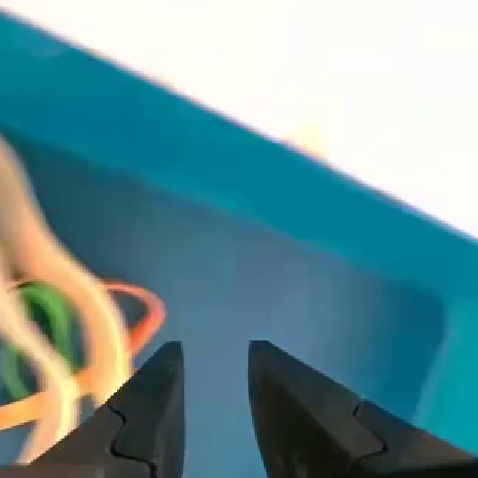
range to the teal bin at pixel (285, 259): 0.168 meters
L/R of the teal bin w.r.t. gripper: right
